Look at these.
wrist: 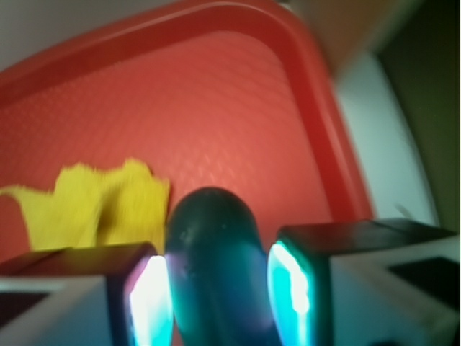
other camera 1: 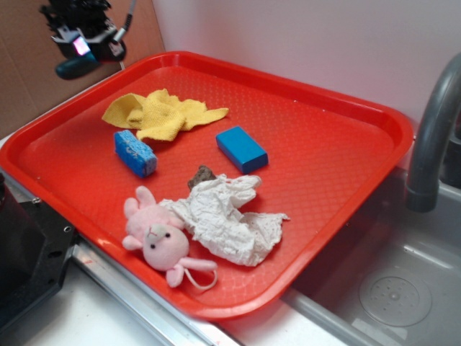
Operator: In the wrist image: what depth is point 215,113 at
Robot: It's about 14.2 cm away.
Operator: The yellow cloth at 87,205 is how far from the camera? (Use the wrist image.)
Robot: 13.3 cm or so.
